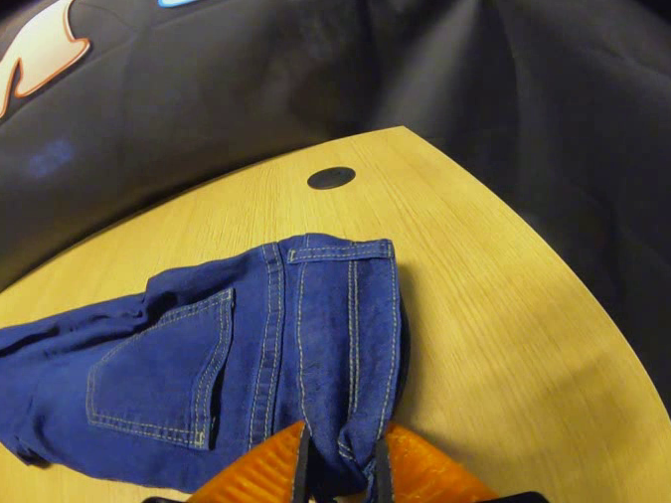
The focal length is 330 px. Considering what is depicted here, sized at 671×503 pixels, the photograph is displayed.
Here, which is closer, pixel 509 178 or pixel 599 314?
pixel 599 314

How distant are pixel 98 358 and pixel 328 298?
0.633ft

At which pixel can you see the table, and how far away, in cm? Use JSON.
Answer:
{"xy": [519, 328], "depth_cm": 17.5}

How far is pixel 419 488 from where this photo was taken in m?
0.070

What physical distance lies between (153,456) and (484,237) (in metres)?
0.302

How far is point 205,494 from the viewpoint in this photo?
0.211 feet

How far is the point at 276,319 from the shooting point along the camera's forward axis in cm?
18.4

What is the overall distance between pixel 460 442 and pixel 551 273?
161 mm

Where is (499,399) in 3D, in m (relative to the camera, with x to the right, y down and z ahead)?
(0.091, 0.088, 0.139)

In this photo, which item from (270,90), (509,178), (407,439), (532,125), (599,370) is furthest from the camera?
(509,178)

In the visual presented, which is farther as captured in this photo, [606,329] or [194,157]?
[194,157]

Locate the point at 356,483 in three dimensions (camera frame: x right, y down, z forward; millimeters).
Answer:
(9, 110, 101)

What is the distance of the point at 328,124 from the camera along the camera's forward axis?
1.575ft

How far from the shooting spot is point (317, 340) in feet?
0.519

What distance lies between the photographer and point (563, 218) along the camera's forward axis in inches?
22.39

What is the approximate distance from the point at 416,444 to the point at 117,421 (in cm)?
18.1

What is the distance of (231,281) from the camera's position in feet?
0.708

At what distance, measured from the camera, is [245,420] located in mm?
138
